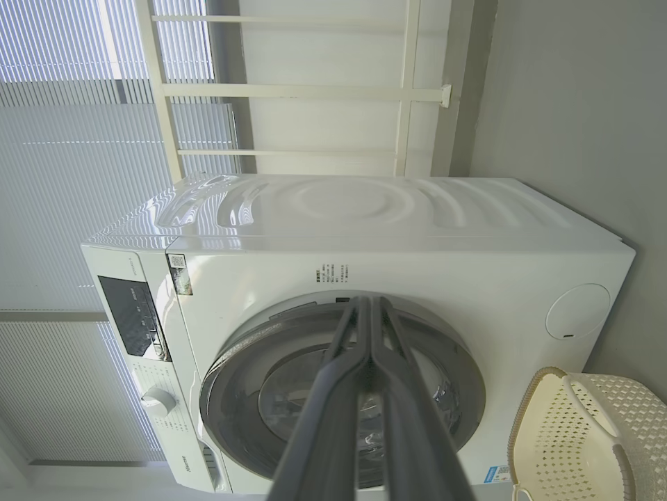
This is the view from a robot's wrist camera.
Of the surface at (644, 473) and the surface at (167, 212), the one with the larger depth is the surface at (167, 212).
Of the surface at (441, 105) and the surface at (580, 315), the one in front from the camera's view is the surface at (580, 315).
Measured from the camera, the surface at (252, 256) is 45.4 cm away.
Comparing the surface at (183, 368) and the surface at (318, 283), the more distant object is the surface at (183, 368).
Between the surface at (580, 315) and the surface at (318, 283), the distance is 40.0 cm.
